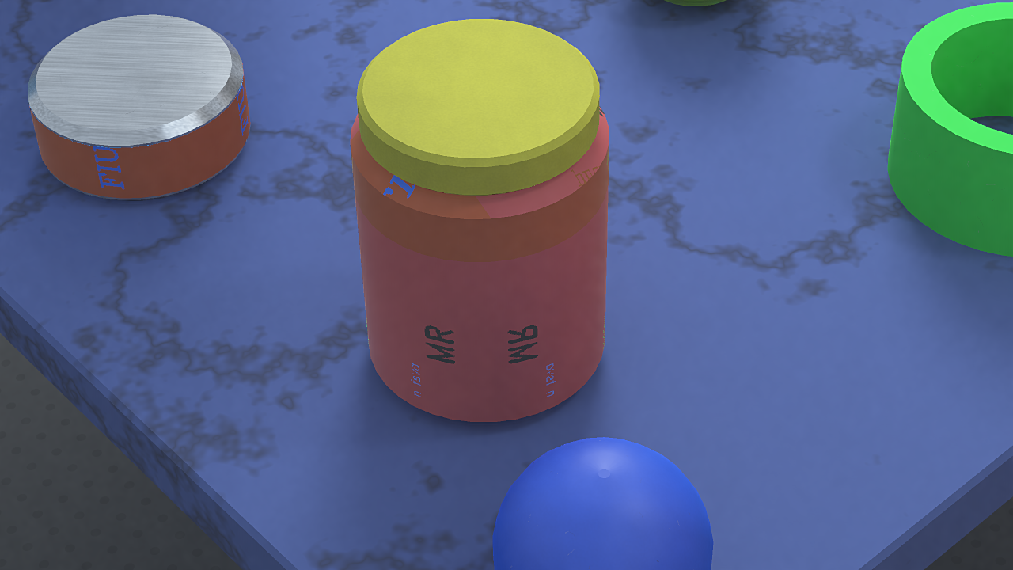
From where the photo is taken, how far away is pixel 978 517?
673 millimetres

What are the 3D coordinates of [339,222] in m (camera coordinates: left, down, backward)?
(0.065, -0.024, -0.757)

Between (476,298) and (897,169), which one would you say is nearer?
(476,298)

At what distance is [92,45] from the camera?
0.787 m

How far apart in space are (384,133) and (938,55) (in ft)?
0.842

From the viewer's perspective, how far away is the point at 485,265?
621mm

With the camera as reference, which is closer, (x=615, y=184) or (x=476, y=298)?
(x=476, y=298)

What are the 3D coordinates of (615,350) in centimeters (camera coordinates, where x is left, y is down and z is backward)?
(-3.9, 2.3, -70.3)

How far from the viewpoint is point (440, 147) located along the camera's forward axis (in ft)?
1.976

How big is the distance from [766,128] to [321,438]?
239 millimetres

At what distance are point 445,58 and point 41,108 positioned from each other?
0.662 ft

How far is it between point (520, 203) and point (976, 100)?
26.6cm

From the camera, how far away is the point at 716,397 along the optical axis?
685mm

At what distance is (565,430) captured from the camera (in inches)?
26.56

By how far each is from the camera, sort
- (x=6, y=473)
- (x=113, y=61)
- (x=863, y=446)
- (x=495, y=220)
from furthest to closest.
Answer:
1. (x=6, y=473)
2. (x=113, y=61)
3. (x=863, y=446)
4. (x=495, y=220)

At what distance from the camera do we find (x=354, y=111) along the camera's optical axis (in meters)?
0.809

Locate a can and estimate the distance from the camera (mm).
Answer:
(139, 108), 756 mm

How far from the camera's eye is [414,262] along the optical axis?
2.060 feet
